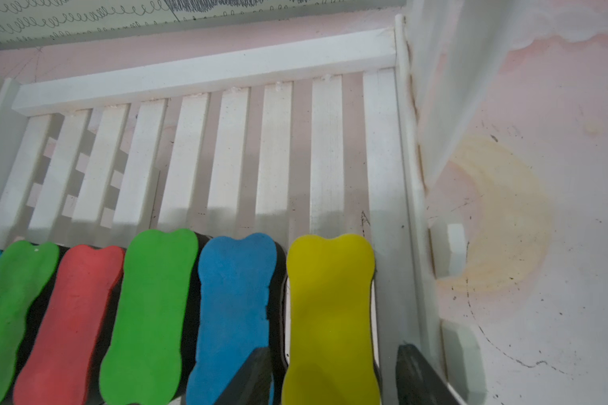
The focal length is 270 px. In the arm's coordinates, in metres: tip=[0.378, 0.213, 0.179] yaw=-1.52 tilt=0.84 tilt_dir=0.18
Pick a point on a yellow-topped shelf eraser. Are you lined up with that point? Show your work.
Yellow-topped shelf eraser: at (330, 334)
Spot straight below the gripper: (336, 356)
Error right in the image ≈ -0.003 m
Error up in the image ≈ 0.007 m
Image right, in the arm's axes = (cos(yaw), sin(yaw)) = (cos(-1.52), sin(-1.52)) = (0.051, -0.999)
Image up, in the arm's axes = (-sin(yaw), cos(yaw)) = (0.999, 0.051)
Move = error right × image right + error up × image up = -0.003 × (0.051, -0.999) + 0.007 × (0.999, 0.051) = (0.007, 0.003) m
Goal = tip + move = (0.378, 0.213) + (0.007, 0.003) = (0.385, 0.216) m
Length of the move = √(0.007² + 0.003²) = 0.008 m
Lined up (within 0.02 m)? 0.008 < 0.02, so yes
